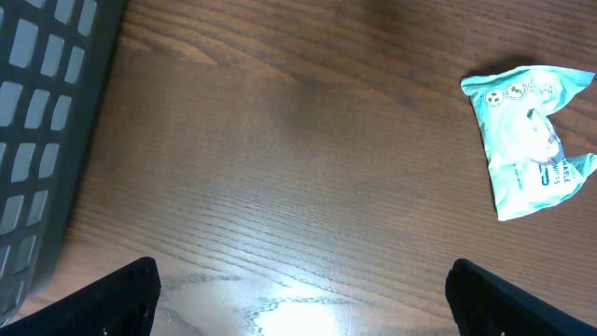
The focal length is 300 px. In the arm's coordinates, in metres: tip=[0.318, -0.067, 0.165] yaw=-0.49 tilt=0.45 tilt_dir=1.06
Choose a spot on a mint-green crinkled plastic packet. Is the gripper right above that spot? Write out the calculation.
Mint-green crinkled plastic packet: at (537, 177)
Spot straight below the gripper: (297, 205)
Offset right in the image: about 0.210 m
Offset up in the image: about 0.026 m
Image right, in the arm's axes = (cos(yaw), sin(yaw)) = (cos(-0.49), sin(-0.49)) = (0.882, -0.471)
Image up, in the arm's axes = (-sin(yaw), cos(yaw)) = (0.471, 0.882)
Move = offset right * image right + offset up * image up = 0.210 * (0.882, -0.471) + 0.026 * (0.471, 0.882) = (0.197, -0.076) m
Target = tip + move = (0.318, -0.067) + (0.197, -0.076) = (0.515, -0.143) m
Length of the move = sqrt(0.197^2 + (-0.076)^2) = 0.211 m
Lined up (within 0.02 m)? 0.211 >= 0.02, so no
